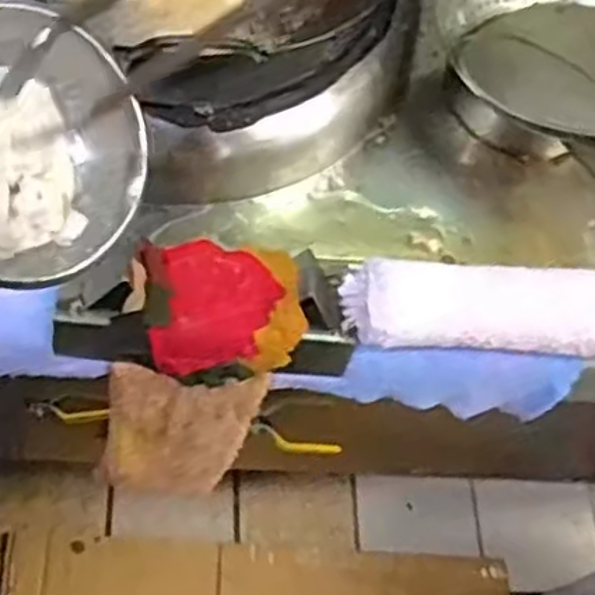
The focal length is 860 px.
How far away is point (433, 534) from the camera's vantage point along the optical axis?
1.488 metres

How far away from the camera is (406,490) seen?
1.491 meters

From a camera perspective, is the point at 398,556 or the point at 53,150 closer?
the point at 53,150

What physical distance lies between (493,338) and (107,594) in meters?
0.877

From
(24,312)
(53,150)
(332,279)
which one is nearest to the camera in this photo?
(53,150)

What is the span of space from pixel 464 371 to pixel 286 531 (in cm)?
76.0

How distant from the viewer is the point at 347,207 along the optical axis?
888 mm

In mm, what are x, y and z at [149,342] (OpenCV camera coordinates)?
(-121, 36, 700)

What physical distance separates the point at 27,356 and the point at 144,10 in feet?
1.066

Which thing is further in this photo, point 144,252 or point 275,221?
point 275,221

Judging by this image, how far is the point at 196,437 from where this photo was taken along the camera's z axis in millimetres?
890

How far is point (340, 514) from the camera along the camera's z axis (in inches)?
57.47

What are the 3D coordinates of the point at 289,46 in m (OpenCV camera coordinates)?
(-0.007, -0.222, 0.753)

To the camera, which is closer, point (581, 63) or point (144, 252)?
point (144, 252)

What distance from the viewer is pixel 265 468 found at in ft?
4.825

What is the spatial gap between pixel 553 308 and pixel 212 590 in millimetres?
847

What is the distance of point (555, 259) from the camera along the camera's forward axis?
0.895 m

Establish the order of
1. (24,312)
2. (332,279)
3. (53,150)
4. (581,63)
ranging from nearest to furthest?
(53,150) < (24,312) < (332,279) < (581,63)

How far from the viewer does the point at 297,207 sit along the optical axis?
2.930 feet

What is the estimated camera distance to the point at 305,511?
1460mm

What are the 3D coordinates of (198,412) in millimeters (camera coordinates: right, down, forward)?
(-93, 106, 812)

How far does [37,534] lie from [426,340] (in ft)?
2.857

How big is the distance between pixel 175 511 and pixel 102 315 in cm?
79.9
